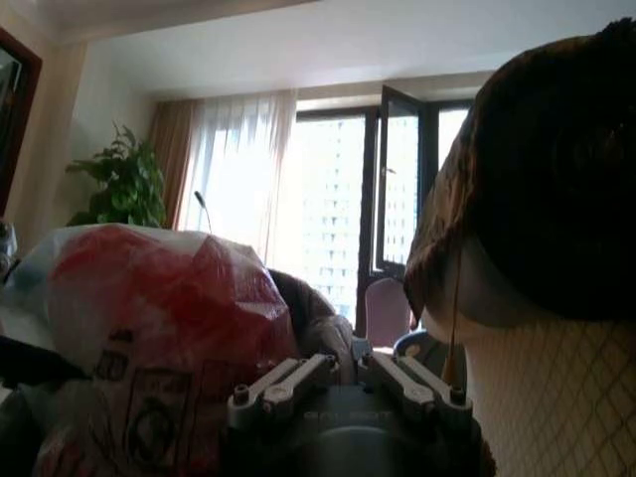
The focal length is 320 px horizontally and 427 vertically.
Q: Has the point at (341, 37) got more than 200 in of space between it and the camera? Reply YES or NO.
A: NO
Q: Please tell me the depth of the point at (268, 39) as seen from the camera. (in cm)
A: 266.3 cm
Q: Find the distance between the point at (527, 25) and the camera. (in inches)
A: 90.6 in
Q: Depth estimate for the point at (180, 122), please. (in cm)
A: 353.1 cm
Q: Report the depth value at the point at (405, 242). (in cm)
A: 290.1 cm
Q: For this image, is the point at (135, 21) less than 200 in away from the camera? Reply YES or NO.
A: YES
